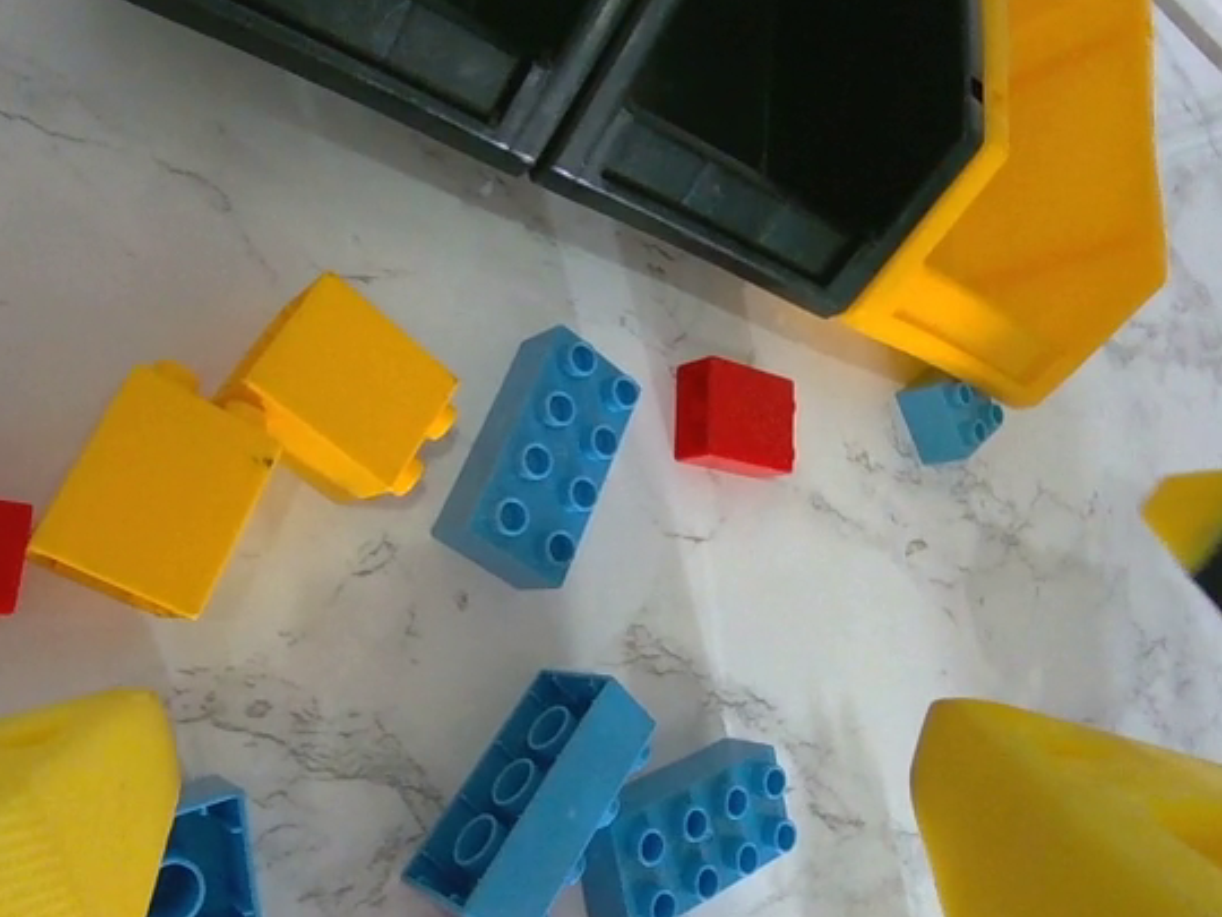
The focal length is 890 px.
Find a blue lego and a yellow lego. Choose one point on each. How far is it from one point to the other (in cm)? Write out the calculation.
Blue lego: at (702, 820), depth ≈ 23.8 cm
Yellow lego: at (345, 388), depth ≈ 18.7 cm
Offset in the image plane ≈ 14.1 cm
Depth offset = 23.8 - 18.7 = 5.1 cm
Straight-line distance = √(offset in the image plane² + depth offset²) = √(14.1² + 5.1²) = 15.0 cm
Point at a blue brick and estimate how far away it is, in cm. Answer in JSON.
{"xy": [501, 854], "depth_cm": 19.3}
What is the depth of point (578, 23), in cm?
20.8
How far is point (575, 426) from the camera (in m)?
0.234
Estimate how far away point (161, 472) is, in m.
0.165
